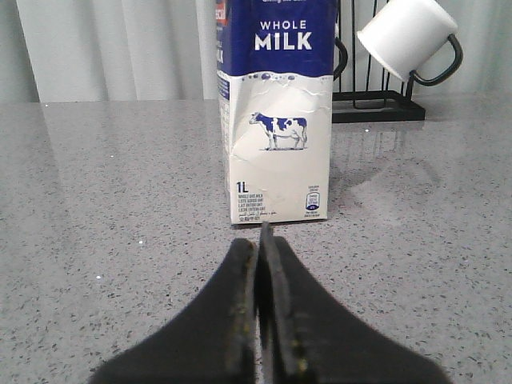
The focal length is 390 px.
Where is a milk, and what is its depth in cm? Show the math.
Location: (274, 44)
Endpoints: (221, 112), (331, 112)
Span in pixels = 331 - 221 = 110 px
Real span ~ 7.6 cm
Distance from the camera = focal length * real span / span in pixels = 390 * 7.6 / 110 = 26.9 cm
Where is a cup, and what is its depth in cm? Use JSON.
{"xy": [410, 30], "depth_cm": 46.5}
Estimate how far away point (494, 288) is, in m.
0.230
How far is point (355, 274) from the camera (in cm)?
24.4
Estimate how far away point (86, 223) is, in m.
0.312
